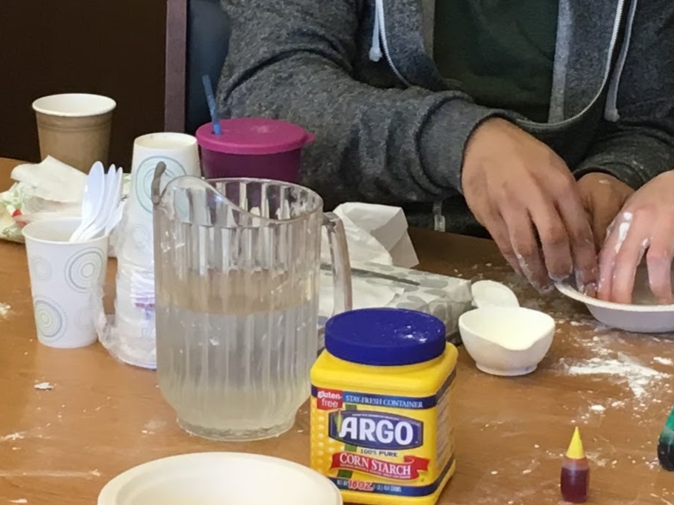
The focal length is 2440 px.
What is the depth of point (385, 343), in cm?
161.5
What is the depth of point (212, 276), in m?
1.72
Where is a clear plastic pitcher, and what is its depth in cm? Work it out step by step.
Position in the image: (238, 301)
Edges: (231, 439), (245, 179)
Span in the image = sqrt((245 - 231)**2 + (439 - 179)**2) = 260 px
Real span ~ 18.6 cm
Distance from the camera = focal length * real span / span in the image = 2440 * 18.6 / 260 = 174.6 cm
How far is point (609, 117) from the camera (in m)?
2.51
